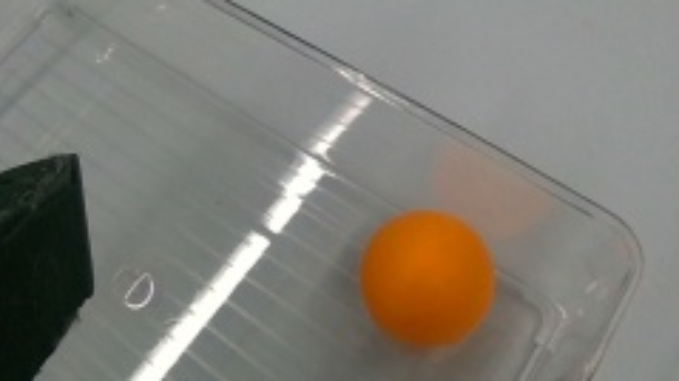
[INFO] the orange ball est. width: 0.038 m.
